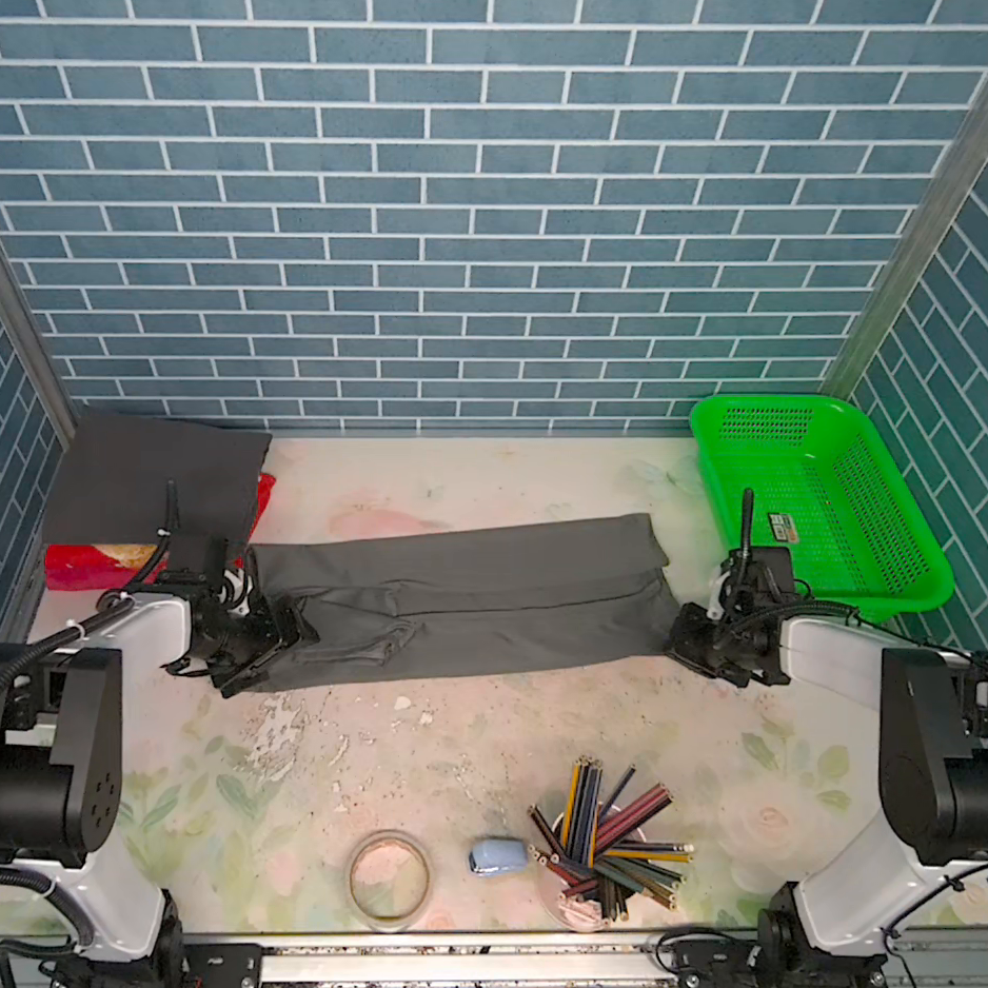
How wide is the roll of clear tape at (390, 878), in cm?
9.9
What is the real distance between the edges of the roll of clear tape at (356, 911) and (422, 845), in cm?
9.3
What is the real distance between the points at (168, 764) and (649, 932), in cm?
55.4
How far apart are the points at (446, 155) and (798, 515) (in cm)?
71.5
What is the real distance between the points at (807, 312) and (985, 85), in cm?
31.6
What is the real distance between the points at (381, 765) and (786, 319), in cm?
83.4
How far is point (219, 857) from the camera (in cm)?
83.5
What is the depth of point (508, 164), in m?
0.93
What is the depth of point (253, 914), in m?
0.80
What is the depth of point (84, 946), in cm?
60.8
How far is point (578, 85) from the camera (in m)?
0.86
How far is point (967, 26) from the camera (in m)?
0.82
